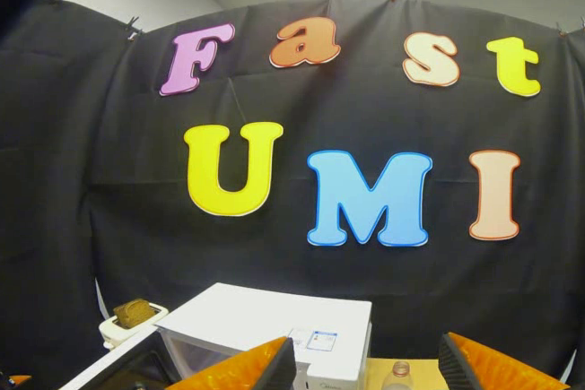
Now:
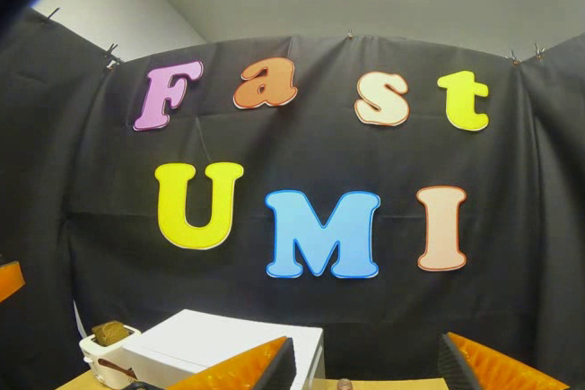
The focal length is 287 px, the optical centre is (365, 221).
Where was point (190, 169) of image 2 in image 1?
[224, 130]
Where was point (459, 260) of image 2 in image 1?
[512, 229]
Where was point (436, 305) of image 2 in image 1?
[487, 277]
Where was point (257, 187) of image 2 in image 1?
[298, 148]
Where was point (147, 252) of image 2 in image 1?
[176, 221]
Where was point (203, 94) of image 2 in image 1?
[235, 56]
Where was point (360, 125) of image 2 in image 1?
[409, 85]
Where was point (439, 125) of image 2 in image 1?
[490, 89]
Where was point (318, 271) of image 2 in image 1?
[363, 238]
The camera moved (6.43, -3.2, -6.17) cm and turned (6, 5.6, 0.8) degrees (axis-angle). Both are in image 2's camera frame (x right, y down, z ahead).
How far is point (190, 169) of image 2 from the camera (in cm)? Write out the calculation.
In image 1: (224, 130)
Lens distortion: too large to triangulate
Depth by eye: about 80.5 cm
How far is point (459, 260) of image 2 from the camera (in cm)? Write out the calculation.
In image 1: (512, 229)
Lens distortion: too large to triangulate
Depth by eye: about 87.4 cm
